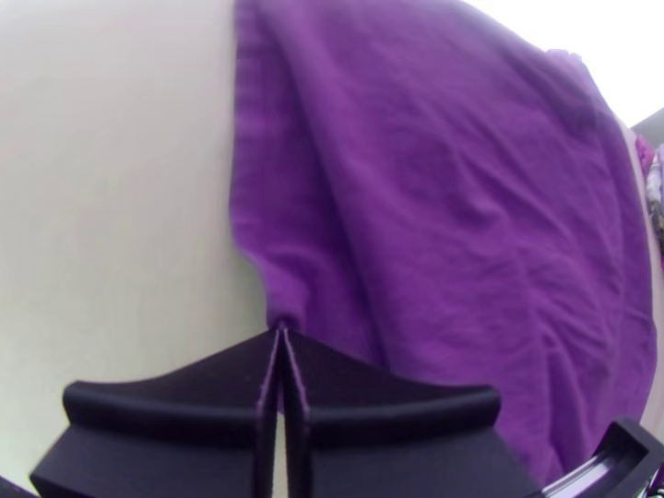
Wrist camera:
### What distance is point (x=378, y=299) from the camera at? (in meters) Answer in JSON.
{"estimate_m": 0.132}

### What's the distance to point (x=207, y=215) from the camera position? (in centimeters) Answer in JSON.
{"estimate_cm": 13.5}

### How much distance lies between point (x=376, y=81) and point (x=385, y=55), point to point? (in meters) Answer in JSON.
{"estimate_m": 0.032}

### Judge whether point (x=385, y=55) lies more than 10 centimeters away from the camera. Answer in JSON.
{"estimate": true}

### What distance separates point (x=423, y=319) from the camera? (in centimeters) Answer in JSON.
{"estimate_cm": 13.4}

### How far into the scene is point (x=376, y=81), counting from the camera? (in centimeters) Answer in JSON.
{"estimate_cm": 17.4}

